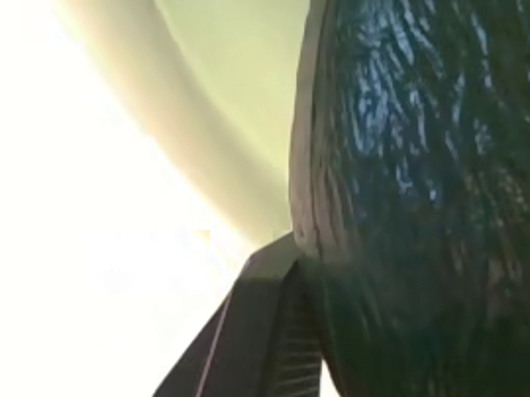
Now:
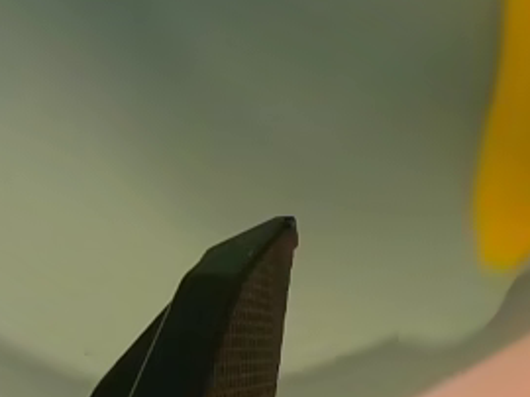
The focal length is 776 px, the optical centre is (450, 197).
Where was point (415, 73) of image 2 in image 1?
out of view
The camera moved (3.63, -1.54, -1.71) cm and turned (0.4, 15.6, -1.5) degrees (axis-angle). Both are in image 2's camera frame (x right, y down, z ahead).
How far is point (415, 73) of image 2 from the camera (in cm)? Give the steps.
Same point in image 1: out of view, so can't triangulate
Estimated depth ≈ 19.0 cm
